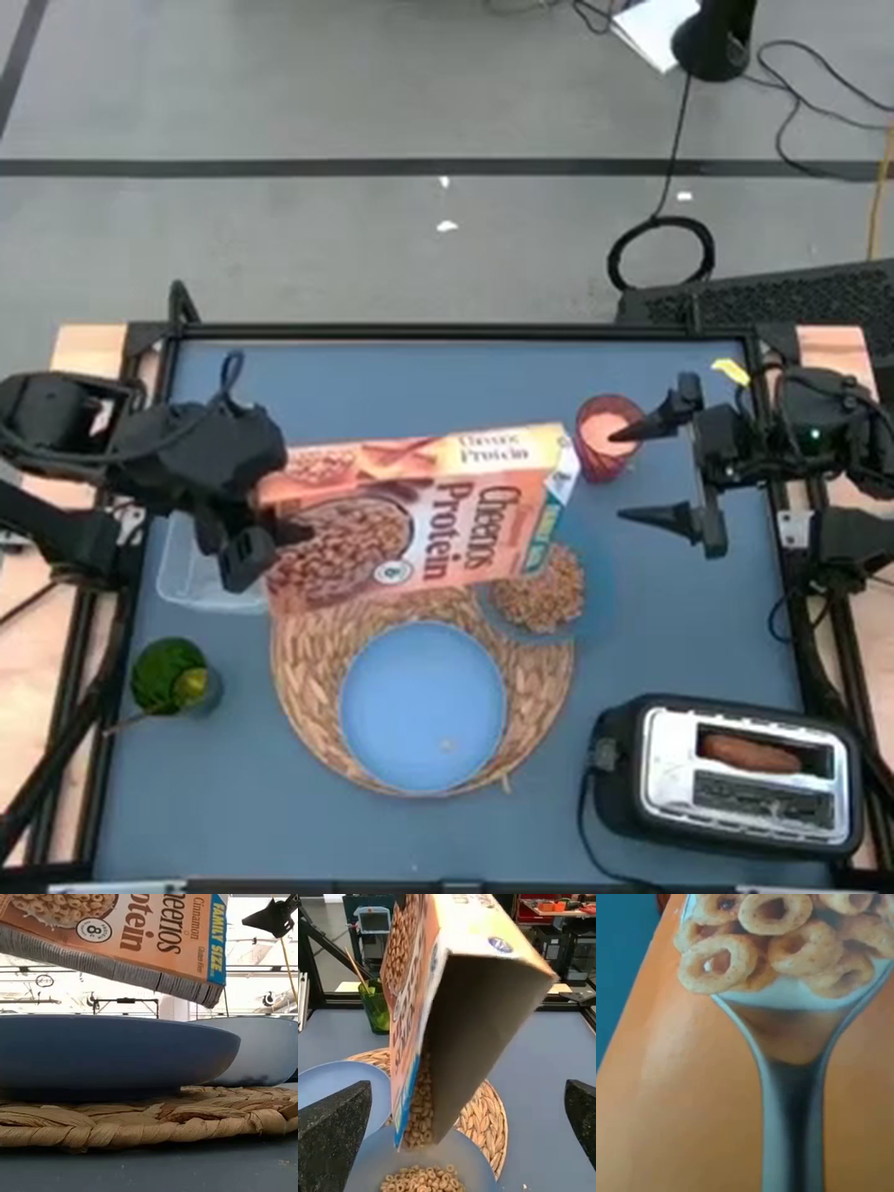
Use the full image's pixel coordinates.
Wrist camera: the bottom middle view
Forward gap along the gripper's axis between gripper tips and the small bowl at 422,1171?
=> approximately 15.9 centimeters
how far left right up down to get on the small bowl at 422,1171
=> 3.3 centimeters left, 20.8 centimeters down
